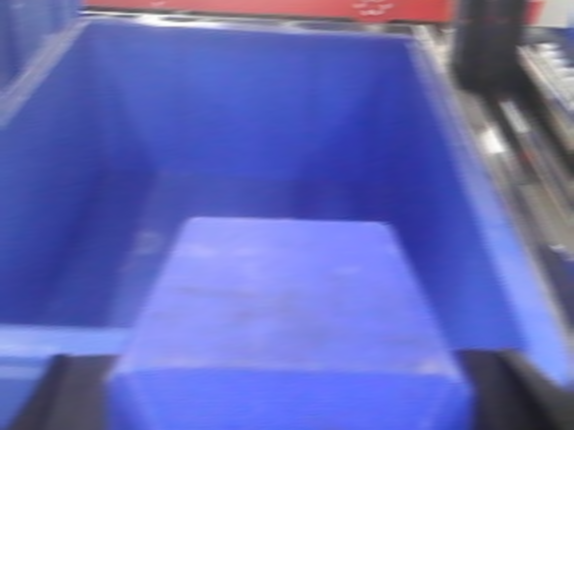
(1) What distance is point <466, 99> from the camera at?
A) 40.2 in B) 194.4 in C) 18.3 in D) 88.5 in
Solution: A
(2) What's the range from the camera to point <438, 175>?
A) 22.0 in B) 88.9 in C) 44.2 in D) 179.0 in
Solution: A
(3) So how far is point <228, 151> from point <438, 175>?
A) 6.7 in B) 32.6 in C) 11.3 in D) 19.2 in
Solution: C
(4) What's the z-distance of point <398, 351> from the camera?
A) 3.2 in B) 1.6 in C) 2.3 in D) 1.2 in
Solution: A
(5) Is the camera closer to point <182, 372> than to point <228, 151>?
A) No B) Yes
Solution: B
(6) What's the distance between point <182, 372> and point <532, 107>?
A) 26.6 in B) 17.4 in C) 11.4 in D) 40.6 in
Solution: D
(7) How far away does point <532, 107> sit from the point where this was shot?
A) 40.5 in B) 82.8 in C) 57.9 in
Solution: A
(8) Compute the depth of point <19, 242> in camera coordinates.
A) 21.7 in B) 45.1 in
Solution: A
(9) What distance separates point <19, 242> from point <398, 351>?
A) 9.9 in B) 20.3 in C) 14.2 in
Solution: B
